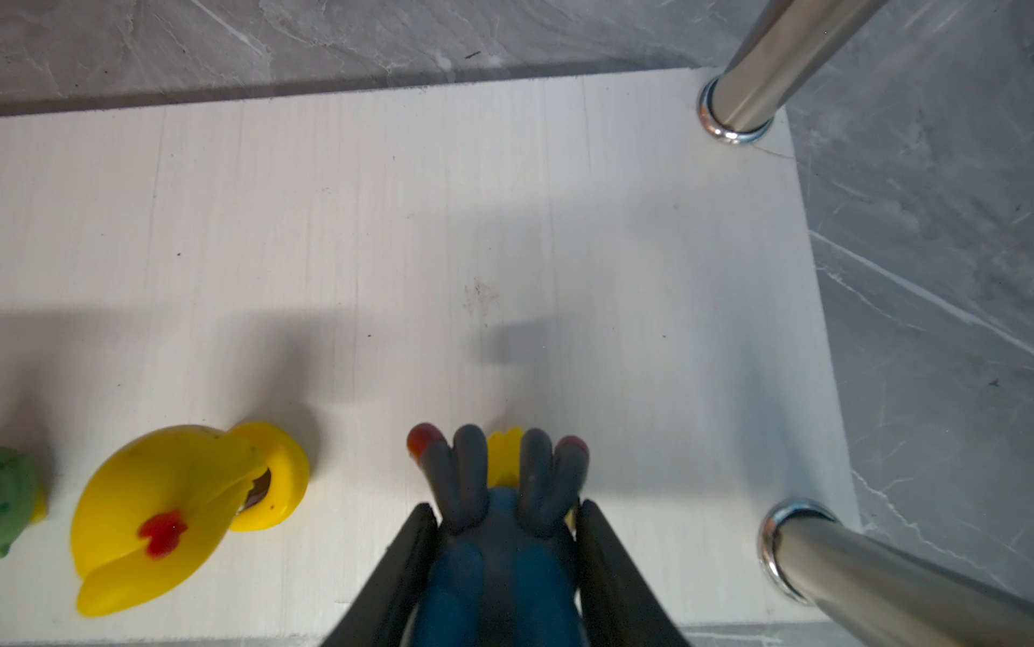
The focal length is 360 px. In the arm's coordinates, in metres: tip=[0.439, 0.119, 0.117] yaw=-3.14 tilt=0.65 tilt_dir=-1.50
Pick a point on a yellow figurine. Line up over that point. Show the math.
Yellow figurine: at (195, 481)
Where the gripper would land: (506, 482)
Error right in the picture ≈ -0.083 m
Error up in the picture ≈ 0.009 m
Picture right, in the arm's axes = (cos(yaw), sin(yaw)) = (cos(-3.14), sin(-3.14)) = (-1.000, -0.002)
Picture up, in the arm's axes = (-sin(yaw), cos(yaw)) = (0.002, -1.000)
Move = error right · picture right + error up · picture up = -0.083 · (-1.000, -0.002) + 0.009 · (0.002, -1.000) = (0.083, -0.009) m
New position = tip + move = (0.439, 0.119) + (0.083, -0.009) = (0.522, 0.110) m
Distance to move = √(0.083² + (-0.009)²) = 0.083 m
Lined up to begin with (within 0.02 m)? 0.083 ≥ 0.02, so no
